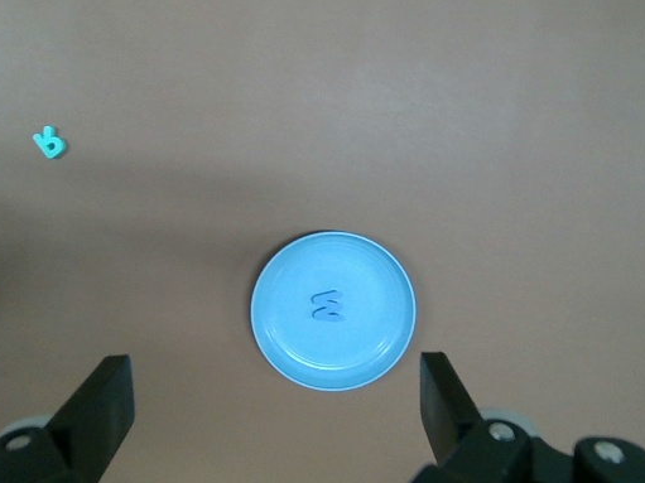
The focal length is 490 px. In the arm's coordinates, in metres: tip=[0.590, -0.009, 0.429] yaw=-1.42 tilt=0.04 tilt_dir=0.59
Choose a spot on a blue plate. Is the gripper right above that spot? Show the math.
Blue plate: pixel (333, 303)
Going straight down, the gripper lands at: (303, 202)
Error right in the image ≈ 0.036 m
Error up in the image ≈ -0.124 m
Image right, in the arm's axes = (cos(yaw), sin(yaw)) = (cos(-1.42), sin(-1.42)) = (0.150, -0.989)
Image up, in the arm's axes = (-sin(yaw), cos(yaw)) = (0.989, 0.150)
Move = error right · image right + error up · image up = 0.036 · (0.150, -0.989) + (-0.124) · (0.989, 0.150) = (-0.117, -0.054) m
New position = tip + move = (0.590, -0.009) + (-0.117, -0.054) = (0.473, -0.063) m
Length of the move = √((-0.117)² + (-0.054)²) = 0.129 m
Lined up (within 0.02 m)? 0.129 ≥ 0.02, so no
